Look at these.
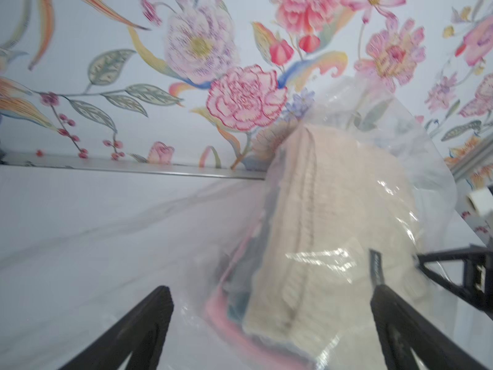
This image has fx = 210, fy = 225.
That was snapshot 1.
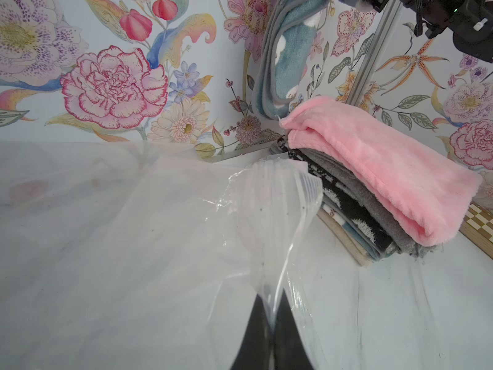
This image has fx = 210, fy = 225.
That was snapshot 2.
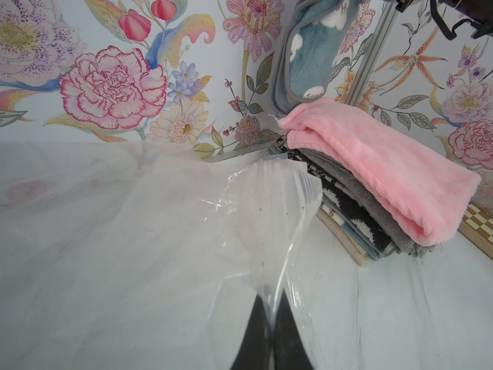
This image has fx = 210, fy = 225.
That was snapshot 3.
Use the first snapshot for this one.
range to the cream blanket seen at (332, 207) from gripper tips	16.8 cm.
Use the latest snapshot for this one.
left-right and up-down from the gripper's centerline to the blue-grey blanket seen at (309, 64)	6.7 cm right and 9.3 cm up.
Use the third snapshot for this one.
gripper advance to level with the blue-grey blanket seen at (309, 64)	36.8 cm.
